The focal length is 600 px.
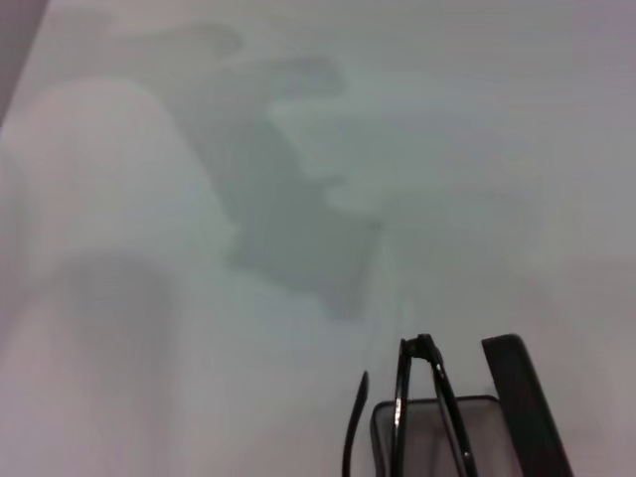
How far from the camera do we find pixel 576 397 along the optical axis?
336 mm

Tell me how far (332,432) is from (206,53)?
33.2cm

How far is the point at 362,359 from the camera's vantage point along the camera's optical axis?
0.336 meters

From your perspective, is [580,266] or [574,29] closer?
[580,266]

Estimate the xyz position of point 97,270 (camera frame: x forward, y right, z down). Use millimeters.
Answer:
(353, -132, 18)

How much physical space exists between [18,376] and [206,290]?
0.105 meters

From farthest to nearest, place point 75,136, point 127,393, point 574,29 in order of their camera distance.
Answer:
point 574,29 → point 75,136 → point 127,393

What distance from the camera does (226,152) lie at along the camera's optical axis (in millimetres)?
430

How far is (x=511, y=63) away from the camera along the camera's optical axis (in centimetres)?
54.0

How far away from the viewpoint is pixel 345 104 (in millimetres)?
478

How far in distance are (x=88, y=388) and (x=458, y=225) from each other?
0.811 ft

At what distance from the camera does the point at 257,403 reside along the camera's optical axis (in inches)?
12.33

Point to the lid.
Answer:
(524, 418)

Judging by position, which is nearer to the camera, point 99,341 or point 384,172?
point 99,341

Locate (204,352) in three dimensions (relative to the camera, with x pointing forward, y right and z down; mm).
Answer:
(328, -66, 61)

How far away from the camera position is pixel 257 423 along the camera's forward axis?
1.005ft

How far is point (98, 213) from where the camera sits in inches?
14.96
